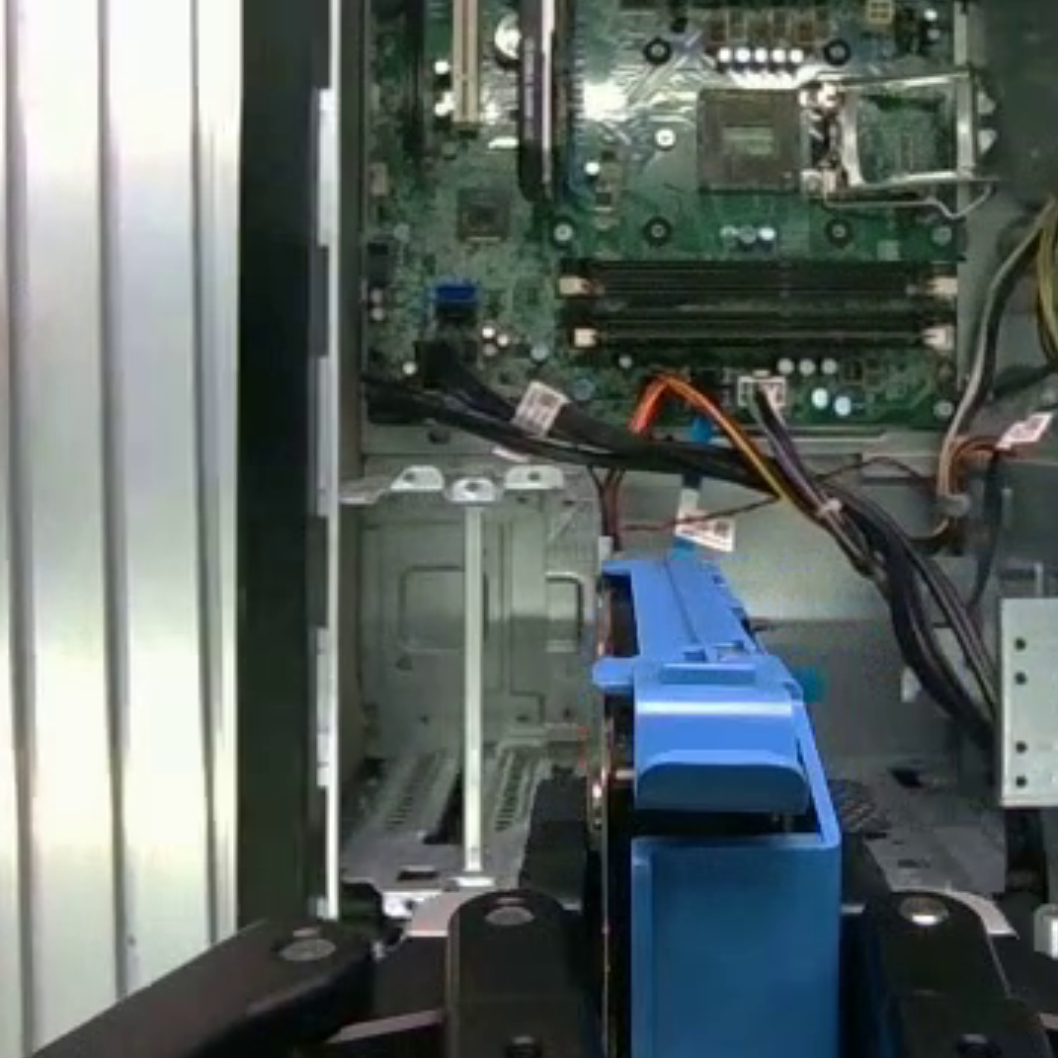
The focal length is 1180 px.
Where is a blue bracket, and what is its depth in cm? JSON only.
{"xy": [733, 902], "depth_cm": 11.8}
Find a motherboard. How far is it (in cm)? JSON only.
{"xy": [674, 102], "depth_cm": 48.6}
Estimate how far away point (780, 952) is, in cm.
11.8
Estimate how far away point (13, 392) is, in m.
0.497
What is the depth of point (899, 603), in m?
0.395
